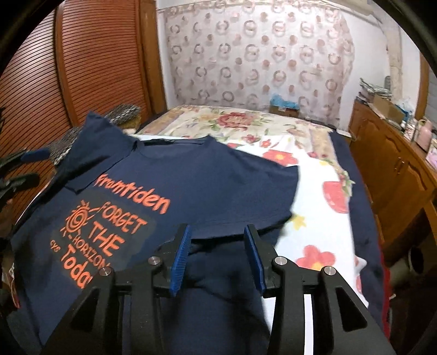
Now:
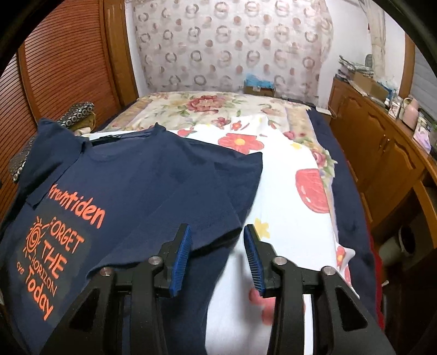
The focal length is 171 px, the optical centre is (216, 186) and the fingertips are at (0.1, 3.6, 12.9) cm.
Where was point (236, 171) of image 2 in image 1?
[281, 178]
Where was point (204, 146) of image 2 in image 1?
[253, 157]
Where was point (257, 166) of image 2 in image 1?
[295, 176]
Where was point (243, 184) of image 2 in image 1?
[290, 188]
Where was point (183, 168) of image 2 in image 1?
[239, 173]
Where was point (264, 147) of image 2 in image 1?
[298, 162]
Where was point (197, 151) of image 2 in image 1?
[249, 161]
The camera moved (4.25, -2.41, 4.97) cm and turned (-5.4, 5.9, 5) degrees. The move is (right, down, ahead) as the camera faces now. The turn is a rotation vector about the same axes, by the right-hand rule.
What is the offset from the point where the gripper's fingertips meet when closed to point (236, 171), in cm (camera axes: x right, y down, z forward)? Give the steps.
Same point in image 1: (281, 178)
Lens distortion: too large to triangulate
Depth ≈ 18.1 cm
Right of the camera = (x - centre x) · depth / focal length = (236 - 216) · 18.1 / 171 = 2.1 cm
Down from the camera = (y - centre y) · depth / focal length = (171 - 186) · 18.1 / 171 = -1.6 cm
Offset = (right, down, depth) - fingertips = (2.1, -1.6, 18.1) - (0.1, 3.6, 12.9) = (2.0, -5.2, 5.2) cm
Between the fingers? no
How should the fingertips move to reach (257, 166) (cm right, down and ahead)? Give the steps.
Same point in image 1: (295, 176)
Lens distortion: too large to triangulate
Depth ≈ 18.7 cm
Right of the camera = (x - centre x) · depth / focal length = (257 - 216) · 18.7 / 171 = 4.5 cm
Down from the camera = (y - centre y) · depth / focal length = (166 - 186) · 18.7 / 171 = -2.2 cm
Offset = (right, down, depth) - fingertips = (4.5, -2.2, 18.7) - (0.1, 3.6, 12.9) = (4.4, -5.8, 5.8) cm
Between the fingers? no
